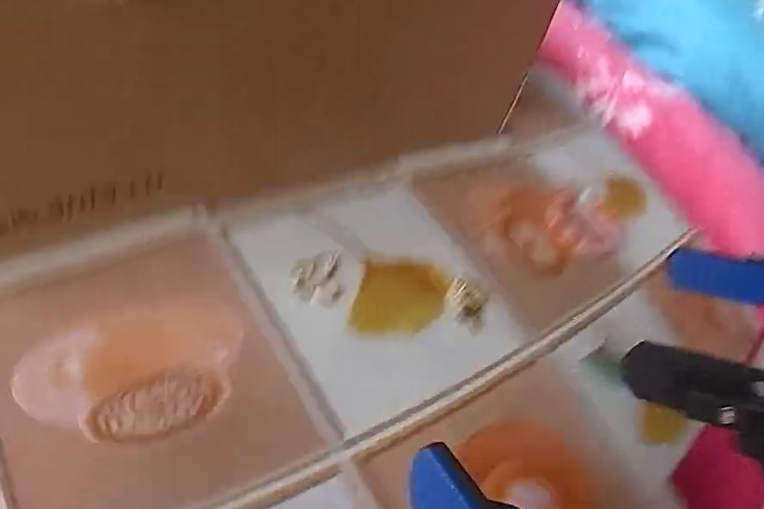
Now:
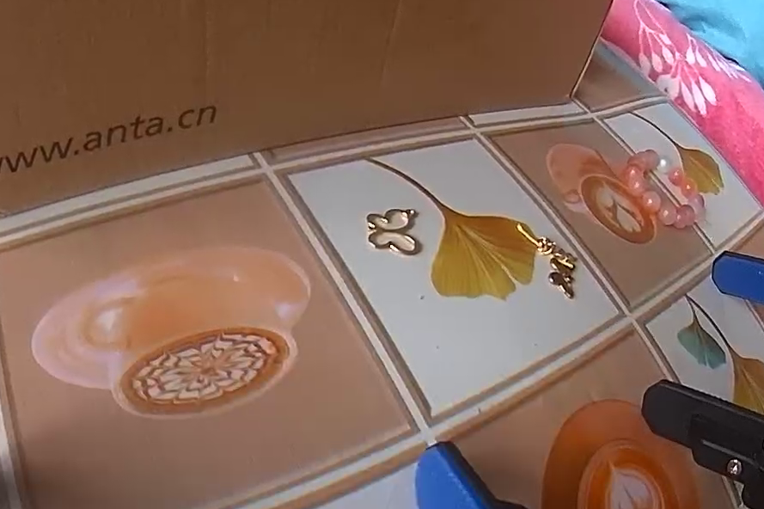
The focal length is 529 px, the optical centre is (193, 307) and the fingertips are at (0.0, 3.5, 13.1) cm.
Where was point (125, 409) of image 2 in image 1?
[92, 442]
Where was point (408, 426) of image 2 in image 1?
[326, 449]
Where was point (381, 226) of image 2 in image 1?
[308, 275]
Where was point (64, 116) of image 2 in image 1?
[31, 191]
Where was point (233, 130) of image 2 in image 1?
[177, 194]
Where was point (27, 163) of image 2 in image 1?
[1, 232]
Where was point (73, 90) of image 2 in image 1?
[38, 169]
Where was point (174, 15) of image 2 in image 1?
[125, 103]
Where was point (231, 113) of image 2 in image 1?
[175, 181]
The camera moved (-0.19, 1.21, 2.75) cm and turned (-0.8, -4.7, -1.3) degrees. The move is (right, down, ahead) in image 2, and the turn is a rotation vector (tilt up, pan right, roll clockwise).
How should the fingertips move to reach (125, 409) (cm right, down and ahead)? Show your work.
Match in image 1: (92, 442)
Lens distortion: too large to triangulate
Depth by eye ≈ 12.1 cm
Right of the camera = (x − centre x) × depth ÷ focal length = (125 − 193) × 12.1 ÷ 529 = -1.6 cm
Down from the camera = (y − centre y) × depth ÷ focal length = (409 − 307) × 12.1 ÷ 529 = 2.3 cm
Offset = (right, down, depth) − fingertips = (-1.6, 2.3, 12.1) − (0.0, 3.5, 13.1) = (-1.6, -1.2, -1.0) cm
Would the fingertips close on that exact spot? maybe
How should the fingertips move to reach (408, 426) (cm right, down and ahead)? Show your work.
Match in image 1: (326, 449)
Lens distortion: too large to triangulate
Depth by eye ≈ 11.7 cm
Right of the camera ≈ 5.2 cm
Down from the camera ≈ 2.9 cm
Offset = (right, down, depth) − fingertips = (5.2, 2.9, 11.7) − (0.0, 3.5, 13.1) = (5.2, -0.6, -1.4) cm
Would the fingertips close on that exact spot? no
